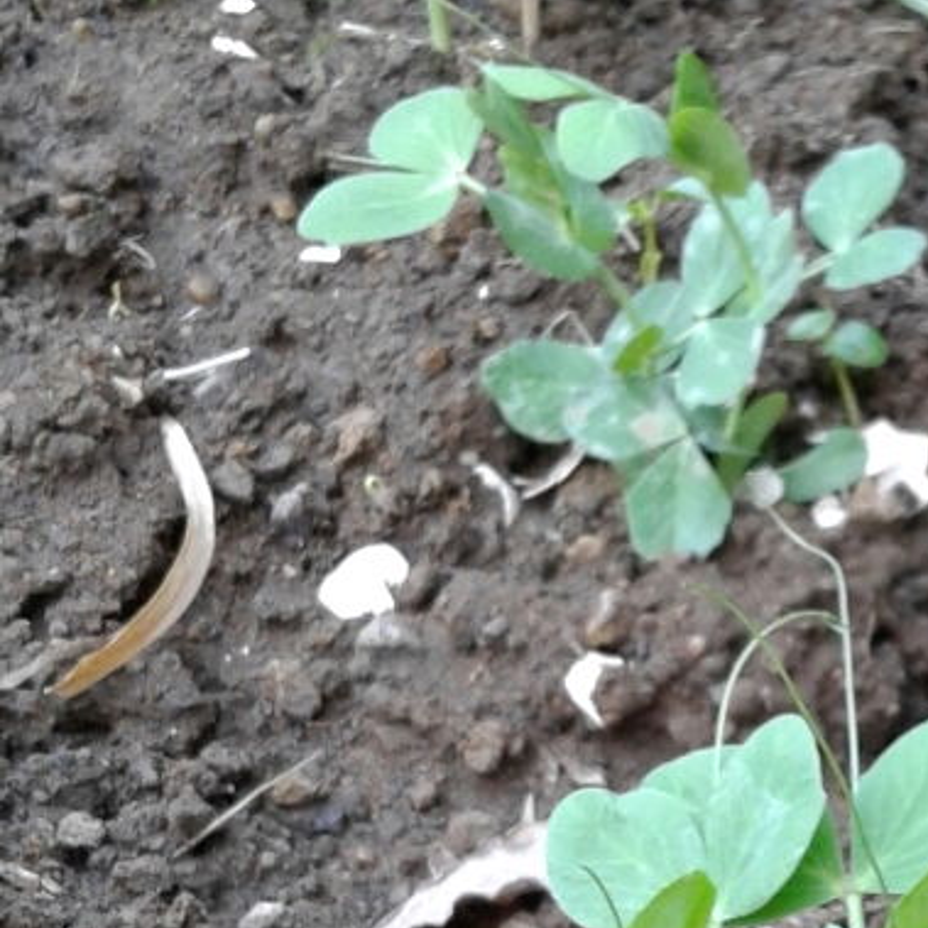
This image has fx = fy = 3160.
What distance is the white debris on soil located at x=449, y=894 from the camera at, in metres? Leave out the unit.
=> 0.574
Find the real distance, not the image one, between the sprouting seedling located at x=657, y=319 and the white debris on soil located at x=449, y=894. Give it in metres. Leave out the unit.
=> 0.121
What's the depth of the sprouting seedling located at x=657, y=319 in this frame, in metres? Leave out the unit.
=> 0.612
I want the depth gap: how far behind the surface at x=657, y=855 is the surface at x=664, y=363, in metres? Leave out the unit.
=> 0.158
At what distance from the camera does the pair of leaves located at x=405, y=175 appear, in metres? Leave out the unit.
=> 0.599
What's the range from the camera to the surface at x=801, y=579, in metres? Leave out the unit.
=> 0.605
